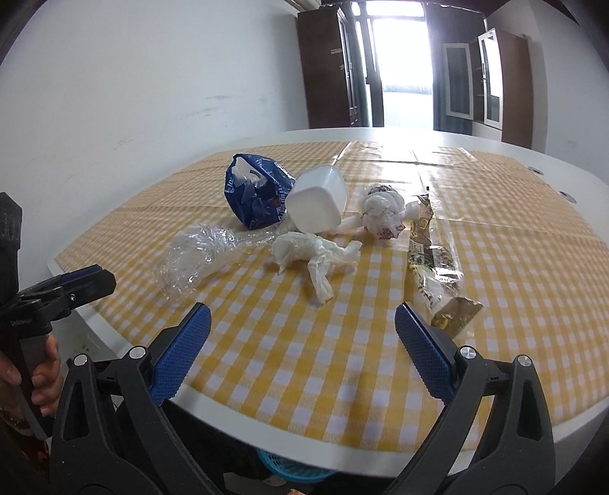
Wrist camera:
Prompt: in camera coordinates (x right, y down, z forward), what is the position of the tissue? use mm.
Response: (10, 10, 206)

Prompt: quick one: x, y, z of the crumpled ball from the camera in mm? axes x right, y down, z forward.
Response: (78, -32, 225)

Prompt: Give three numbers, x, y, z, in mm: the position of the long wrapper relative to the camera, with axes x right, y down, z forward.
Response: (128, 20, 202)

